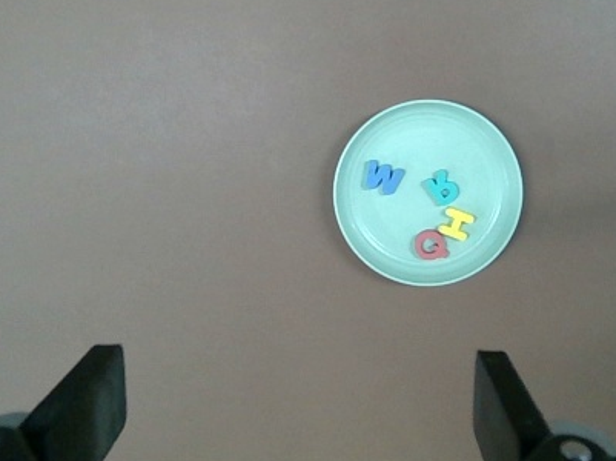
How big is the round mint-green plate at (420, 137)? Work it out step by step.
Actual size: about 19.9 cm
Edge pixels: (334, 192), (523, 192)
Size in the image = 523 - 334 = 189 px
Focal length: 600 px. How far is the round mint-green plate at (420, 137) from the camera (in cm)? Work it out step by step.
Depth = focal length * actual size / size in the image = 600 * 19.9 / 189 = 63.2 cm
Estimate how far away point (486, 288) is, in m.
0.66
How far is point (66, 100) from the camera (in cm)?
67.0
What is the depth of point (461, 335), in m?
0.67
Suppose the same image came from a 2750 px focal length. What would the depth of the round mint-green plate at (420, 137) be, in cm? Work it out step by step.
Depth = focal length * actual size / size in the image = 2750 * 19.9 / 189 = 289.6 cm
